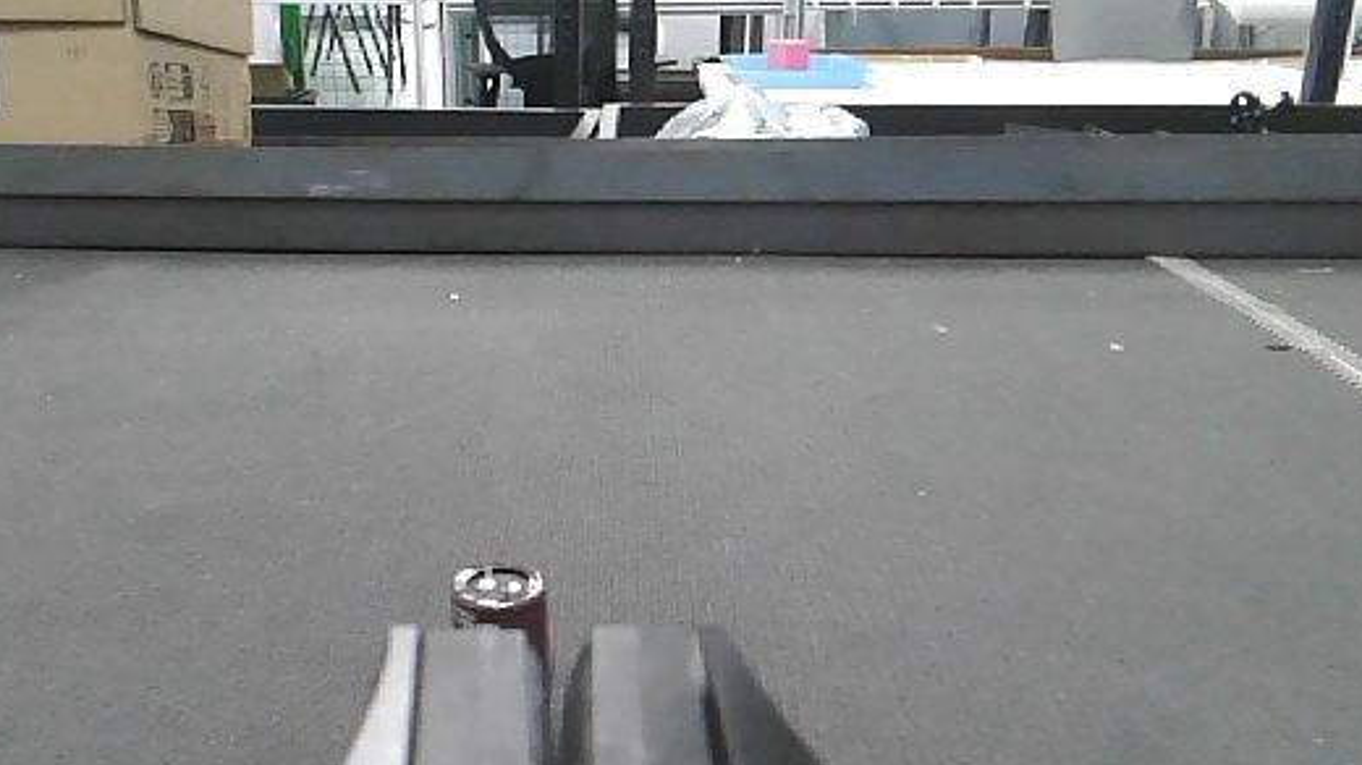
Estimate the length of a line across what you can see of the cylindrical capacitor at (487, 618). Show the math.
Physical size: about 2.9 cm
Opposite edges: (454, 618), (546, 618)
Size in the image = 546 - 454 = 92 px
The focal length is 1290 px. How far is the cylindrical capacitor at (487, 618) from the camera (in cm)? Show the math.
Depth = focal length * physical size / size in the image = 1290 * 2.9 / 92 = 40.7 cm
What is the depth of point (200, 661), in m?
0.433
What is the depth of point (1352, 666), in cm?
42.1
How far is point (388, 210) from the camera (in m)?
0.931
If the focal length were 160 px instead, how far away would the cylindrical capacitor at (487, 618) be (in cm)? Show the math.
Depth = focal length * physical size / size in the image = 160 * 2.9 / 92 = 5.0 cm
